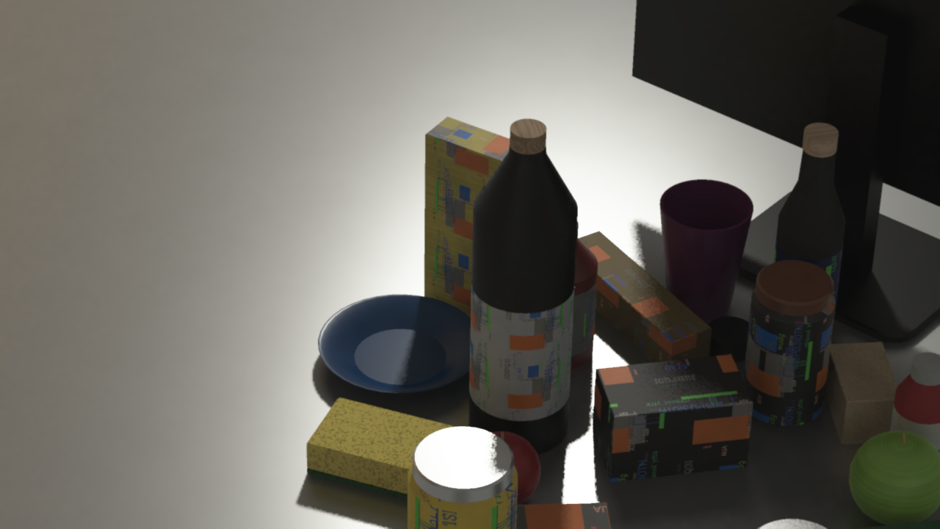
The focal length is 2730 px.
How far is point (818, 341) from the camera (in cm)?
236.6
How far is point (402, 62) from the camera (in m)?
2.922
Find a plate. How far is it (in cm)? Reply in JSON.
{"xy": [397, 343], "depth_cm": 250.5}
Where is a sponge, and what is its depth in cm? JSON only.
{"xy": [367, 447], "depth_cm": 233.3}
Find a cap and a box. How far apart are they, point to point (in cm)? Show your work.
Cap: at (729, 337), depth ≈ 249.3 cm
Box: at (645, 306), depth ≈ 249.6 cm
Gap in the image plane ≈ 8.2 cm
Depth gap = 249.6 - 249.3 = 0.3 cm
Total distance = √(gap in the image plane² + depth gap²) = √(8.2² + 0.3²) = 8.2 cm
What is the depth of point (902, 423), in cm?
232.7
